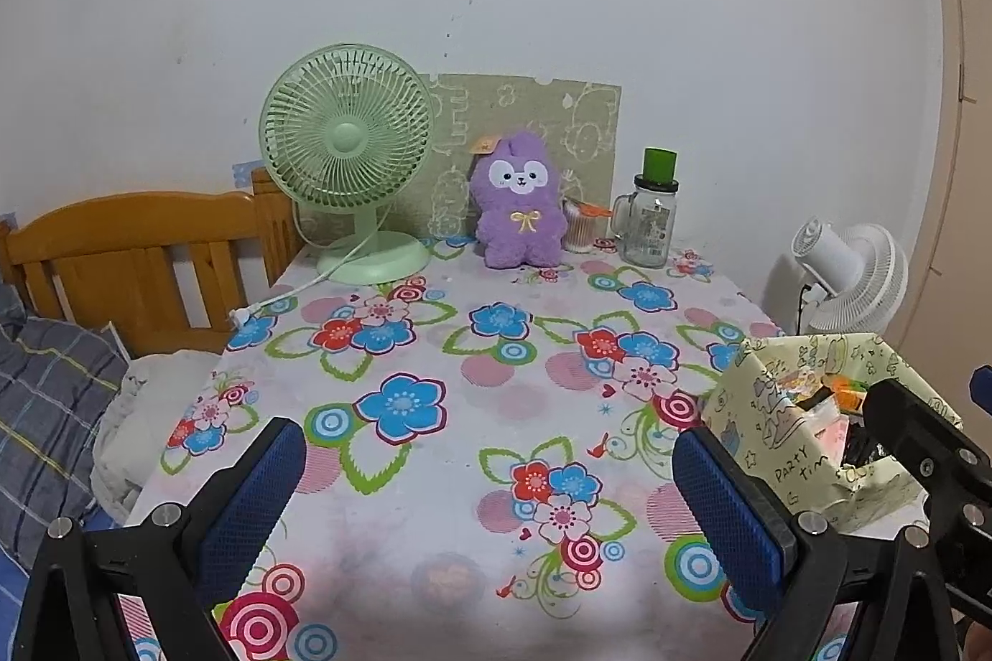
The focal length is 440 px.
### I need the width of the purple plush toy. Tell me briefly.
Looks like 0.124 meters.

### How far away from the viewer does the green desk fan sit? Tell me briefly.
Looks like 0.466 meters.

